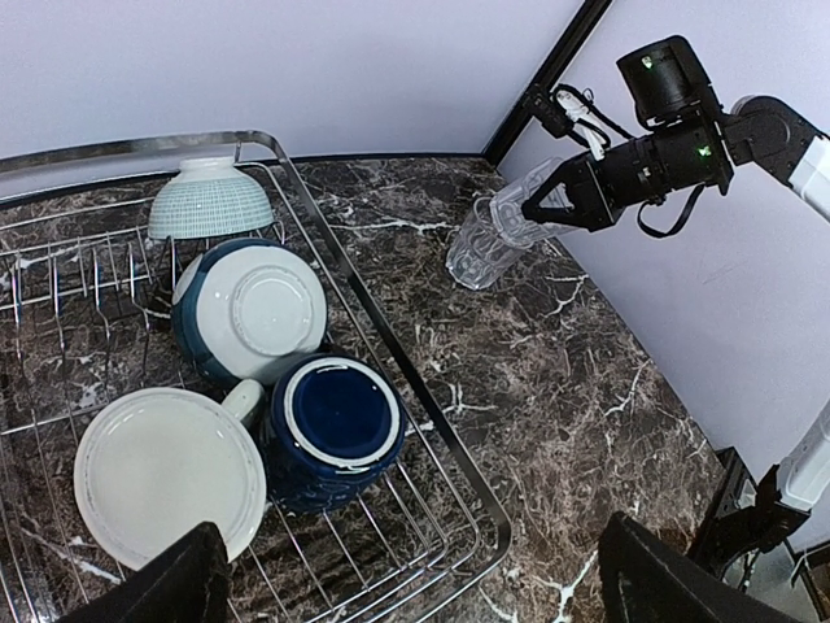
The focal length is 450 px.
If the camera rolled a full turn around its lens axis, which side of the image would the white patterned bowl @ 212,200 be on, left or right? left
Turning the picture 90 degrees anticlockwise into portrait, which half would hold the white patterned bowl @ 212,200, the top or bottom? bottom
